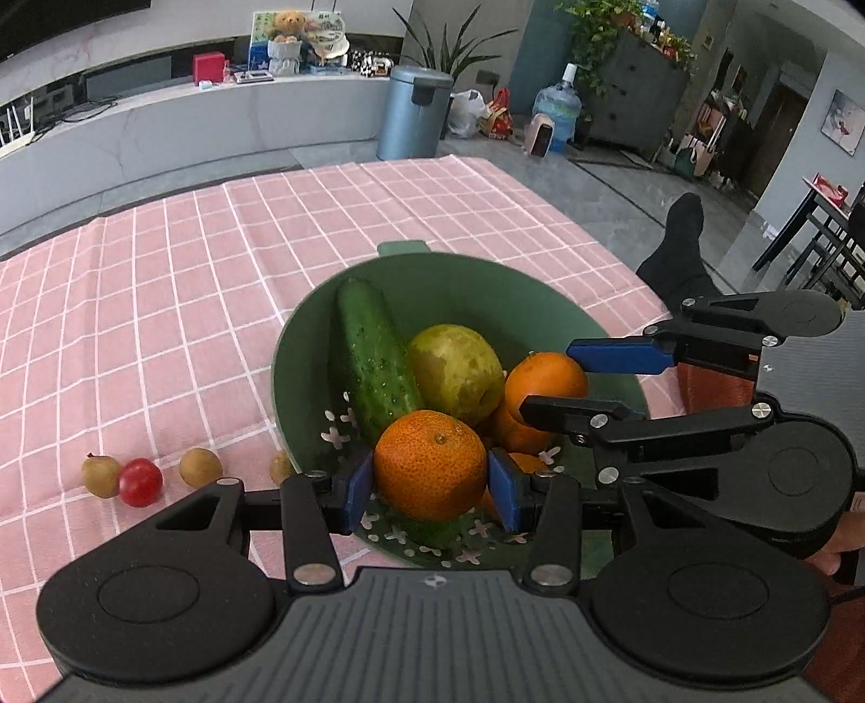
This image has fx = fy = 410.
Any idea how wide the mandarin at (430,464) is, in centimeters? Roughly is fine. Roughly 4 centimeters.
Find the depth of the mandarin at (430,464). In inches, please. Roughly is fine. Looks like 5 inches.
